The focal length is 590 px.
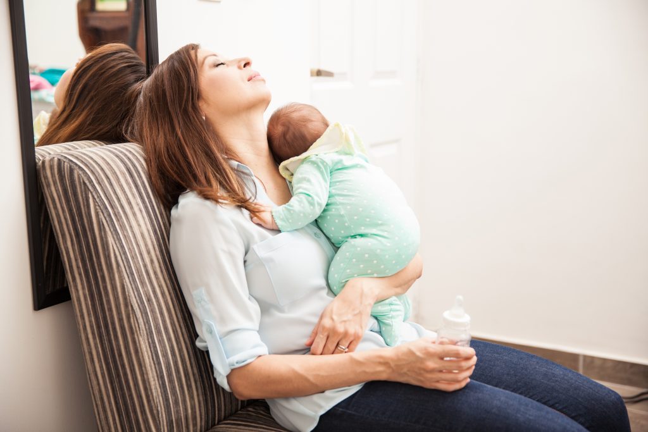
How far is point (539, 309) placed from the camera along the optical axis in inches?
101

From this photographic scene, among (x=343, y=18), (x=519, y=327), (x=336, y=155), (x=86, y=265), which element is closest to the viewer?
(x=86, y=265)

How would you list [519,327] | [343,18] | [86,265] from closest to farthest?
[86,265], [343,18], [519,327]

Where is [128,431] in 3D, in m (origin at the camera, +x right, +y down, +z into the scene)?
(-0.35, 0.38, 1.05)

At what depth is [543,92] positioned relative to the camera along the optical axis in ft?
7.97

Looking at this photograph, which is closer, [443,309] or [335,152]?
[335,152]

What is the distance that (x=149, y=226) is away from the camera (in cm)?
109

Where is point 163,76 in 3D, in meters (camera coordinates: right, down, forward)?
(-0.33, -0.29, 1.21)

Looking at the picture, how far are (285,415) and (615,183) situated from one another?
182 cm

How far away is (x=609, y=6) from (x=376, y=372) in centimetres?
190

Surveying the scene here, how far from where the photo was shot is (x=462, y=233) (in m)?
2.66

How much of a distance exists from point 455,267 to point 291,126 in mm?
1576

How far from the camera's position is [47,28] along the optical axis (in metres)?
1.04

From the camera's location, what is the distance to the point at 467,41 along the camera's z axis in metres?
2.53

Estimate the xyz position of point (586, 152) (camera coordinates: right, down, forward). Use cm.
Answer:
(106, -26, 239)

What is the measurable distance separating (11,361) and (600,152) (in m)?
2.19

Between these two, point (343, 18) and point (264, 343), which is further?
point (343, 18)

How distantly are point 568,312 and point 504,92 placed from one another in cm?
97

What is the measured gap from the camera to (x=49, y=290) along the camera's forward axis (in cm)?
108

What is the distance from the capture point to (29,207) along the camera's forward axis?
1021mm

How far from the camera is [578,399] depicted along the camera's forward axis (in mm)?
1210

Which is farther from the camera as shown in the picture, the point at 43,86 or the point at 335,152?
the point at 335,152

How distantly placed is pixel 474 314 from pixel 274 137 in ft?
5.50
